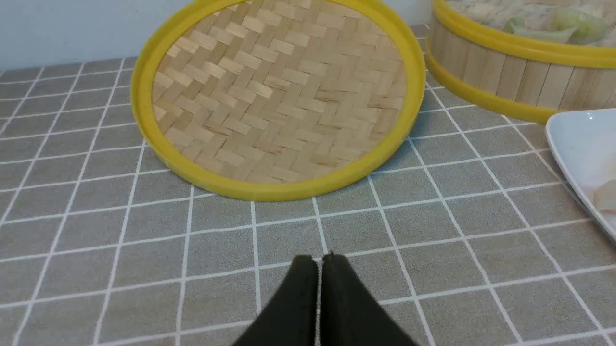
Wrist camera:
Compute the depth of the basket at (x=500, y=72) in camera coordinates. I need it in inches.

15.2 inches

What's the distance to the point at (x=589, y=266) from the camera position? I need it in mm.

279 millimeters

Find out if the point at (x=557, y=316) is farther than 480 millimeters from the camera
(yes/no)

No

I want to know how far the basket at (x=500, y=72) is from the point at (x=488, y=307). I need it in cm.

22.1 centimeters

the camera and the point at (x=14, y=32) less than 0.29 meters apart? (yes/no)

No

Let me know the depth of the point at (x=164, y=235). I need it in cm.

31.5 centimeters

